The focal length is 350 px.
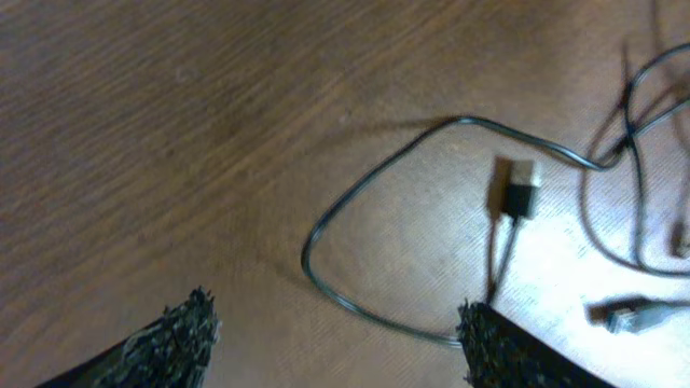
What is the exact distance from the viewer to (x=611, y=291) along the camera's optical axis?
7.59 inches

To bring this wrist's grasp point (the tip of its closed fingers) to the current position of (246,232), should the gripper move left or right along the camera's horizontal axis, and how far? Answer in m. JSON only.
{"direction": "left", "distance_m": 0.040}

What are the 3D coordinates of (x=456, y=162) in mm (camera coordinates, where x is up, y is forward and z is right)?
(15, 168, 53)

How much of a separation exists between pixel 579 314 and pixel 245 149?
0.192 meters

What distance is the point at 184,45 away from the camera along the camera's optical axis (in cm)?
13.9

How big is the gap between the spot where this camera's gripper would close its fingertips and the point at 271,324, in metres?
0.065

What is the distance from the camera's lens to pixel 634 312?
19.3cm

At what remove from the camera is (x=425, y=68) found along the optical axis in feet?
0.536

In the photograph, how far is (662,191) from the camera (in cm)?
20.0

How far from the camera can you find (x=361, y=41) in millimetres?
156

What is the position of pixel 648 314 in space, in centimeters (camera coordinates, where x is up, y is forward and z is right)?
(-6.7, 19.5, 17.0)

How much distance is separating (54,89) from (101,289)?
7.7 cm

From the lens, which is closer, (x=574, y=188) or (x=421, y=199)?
(x=421, y=199)

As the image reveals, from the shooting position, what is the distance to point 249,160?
14.5 cm

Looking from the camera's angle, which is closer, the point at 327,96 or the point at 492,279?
the point at 327,96

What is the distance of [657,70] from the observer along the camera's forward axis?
0.197m

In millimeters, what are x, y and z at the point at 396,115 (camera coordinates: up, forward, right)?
(36, 160, 23)

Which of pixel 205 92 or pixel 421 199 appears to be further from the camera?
pixel 421 199

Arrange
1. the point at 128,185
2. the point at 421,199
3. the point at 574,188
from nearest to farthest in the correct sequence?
1. the point at 128,185
2. the point at 421,199
3. the point at 574,188

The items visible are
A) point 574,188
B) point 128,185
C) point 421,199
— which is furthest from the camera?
point 574,188

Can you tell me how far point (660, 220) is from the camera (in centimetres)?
20.0

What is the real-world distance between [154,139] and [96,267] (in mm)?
54

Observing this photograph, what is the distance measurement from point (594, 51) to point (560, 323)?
0.148m

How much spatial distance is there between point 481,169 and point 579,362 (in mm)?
121

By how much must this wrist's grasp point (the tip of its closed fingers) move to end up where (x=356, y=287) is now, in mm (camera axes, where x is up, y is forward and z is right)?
(-8, 62, 6)

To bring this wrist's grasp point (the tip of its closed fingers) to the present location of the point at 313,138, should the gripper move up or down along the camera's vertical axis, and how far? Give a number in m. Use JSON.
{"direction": "up", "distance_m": 0.058}
